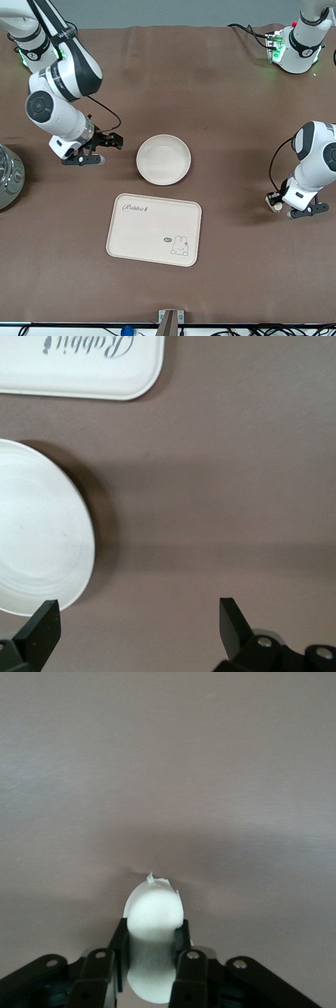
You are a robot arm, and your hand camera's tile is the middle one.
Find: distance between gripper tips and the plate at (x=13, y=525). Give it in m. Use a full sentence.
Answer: From the end effector fingertips to the plate at (x=13, y=525) it is 0.211 meters.
